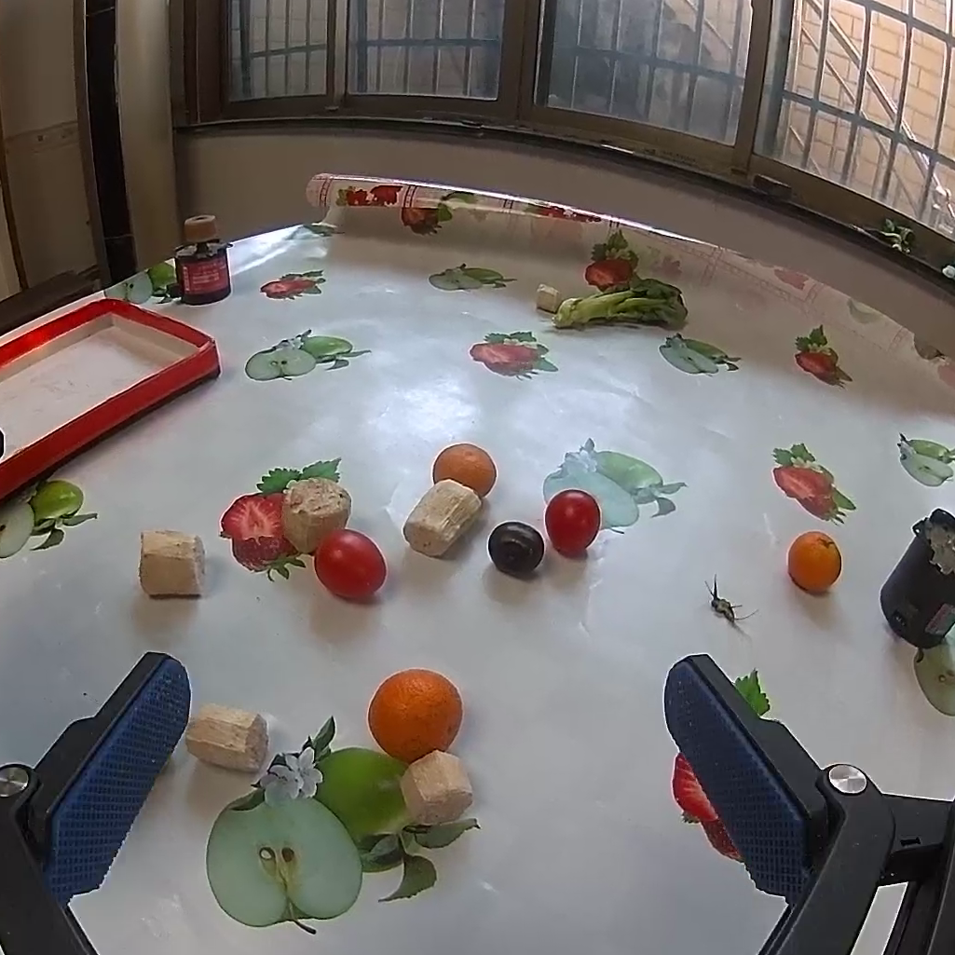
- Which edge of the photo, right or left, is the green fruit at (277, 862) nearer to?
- Left.
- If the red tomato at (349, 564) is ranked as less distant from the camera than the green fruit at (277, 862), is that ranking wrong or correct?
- Wrong.
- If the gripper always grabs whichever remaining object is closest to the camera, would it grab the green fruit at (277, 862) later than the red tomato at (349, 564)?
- No.
